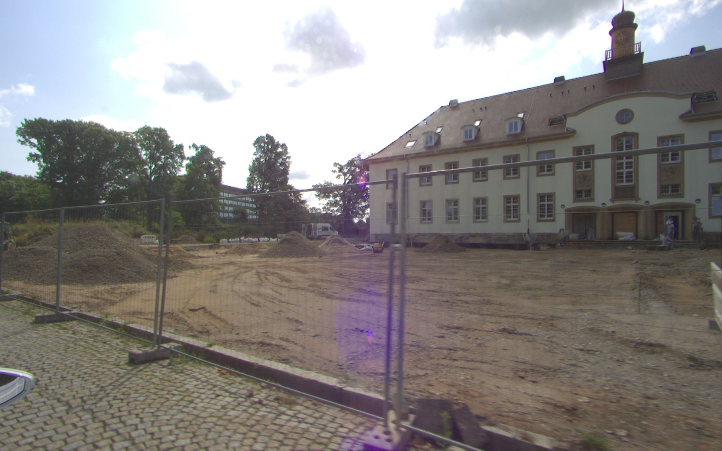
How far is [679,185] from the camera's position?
28.3m

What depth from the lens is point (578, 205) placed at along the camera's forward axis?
32067mm

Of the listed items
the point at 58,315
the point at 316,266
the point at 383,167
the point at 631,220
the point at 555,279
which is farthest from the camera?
the point at 383,167

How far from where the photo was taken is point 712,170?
27.2m

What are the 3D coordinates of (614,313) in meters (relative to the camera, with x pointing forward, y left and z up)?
(7.85, -5.37, -1.66)

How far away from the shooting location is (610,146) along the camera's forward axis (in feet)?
101

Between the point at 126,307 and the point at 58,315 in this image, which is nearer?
the point at 58,315

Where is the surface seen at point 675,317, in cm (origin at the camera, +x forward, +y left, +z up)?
(745, -635, -166)

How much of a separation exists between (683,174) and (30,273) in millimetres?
40613

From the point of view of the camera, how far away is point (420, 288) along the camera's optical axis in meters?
12.5

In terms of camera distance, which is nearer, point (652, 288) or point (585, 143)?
point (652, 288)

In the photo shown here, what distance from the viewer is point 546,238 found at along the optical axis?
33.6 m

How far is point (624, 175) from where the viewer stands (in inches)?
1197

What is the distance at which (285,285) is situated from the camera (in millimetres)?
13146

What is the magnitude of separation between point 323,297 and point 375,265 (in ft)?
31.6

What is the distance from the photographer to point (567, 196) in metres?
32.6

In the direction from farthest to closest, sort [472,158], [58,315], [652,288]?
[472,158]
[652,288]
[58,315]

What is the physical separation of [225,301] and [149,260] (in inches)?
438

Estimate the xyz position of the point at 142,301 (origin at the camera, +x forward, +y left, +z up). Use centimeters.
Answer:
(1035, 614, -186)

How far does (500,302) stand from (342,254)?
21.3m

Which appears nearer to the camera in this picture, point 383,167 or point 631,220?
point 631,220

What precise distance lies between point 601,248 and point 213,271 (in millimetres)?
28657

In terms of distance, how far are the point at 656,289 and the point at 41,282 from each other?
69.3ft
